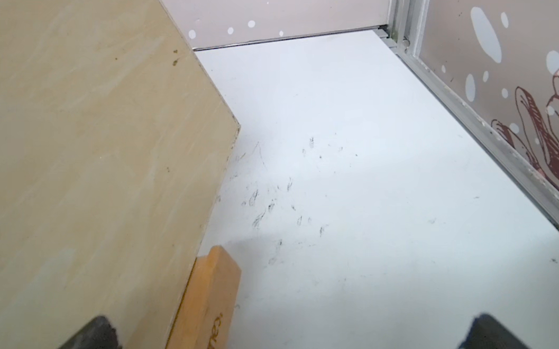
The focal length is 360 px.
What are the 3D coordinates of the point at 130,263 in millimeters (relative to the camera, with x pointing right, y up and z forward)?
(-56, -30, 140)

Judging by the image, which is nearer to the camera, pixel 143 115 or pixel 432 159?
pixel 143 115

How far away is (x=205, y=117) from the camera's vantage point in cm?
20.5

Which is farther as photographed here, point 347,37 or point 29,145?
point 347,37

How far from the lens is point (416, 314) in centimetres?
20.5

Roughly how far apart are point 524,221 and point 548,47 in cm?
14.7

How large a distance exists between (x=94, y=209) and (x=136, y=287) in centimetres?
3.2

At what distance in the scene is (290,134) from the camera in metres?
0.316

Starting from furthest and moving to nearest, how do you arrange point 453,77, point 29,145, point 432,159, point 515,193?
point 453,77 > point 432,159 > point 515,193 > point 29,145

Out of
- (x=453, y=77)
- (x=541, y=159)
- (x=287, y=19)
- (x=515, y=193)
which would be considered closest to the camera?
(x=515, y=193)

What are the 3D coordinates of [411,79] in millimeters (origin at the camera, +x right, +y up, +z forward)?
(142, 96, 369)

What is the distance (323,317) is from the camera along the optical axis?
0.207m

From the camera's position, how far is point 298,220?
25.1 cm

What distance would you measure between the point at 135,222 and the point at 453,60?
1.349 feet

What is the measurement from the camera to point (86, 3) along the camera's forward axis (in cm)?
14.3

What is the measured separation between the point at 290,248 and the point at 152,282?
10.6 cm

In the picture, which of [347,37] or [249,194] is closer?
[249,194]

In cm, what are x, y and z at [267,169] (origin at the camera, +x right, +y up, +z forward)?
(-0.9, 0.5, 28.7)

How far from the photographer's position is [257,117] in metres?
0.334

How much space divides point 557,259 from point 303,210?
162 mm

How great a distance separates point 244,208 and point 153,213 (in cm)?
11.0

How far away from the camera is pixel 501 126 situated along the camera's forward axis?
0.364m

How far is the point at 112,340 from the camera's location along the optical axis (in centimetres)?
10.2
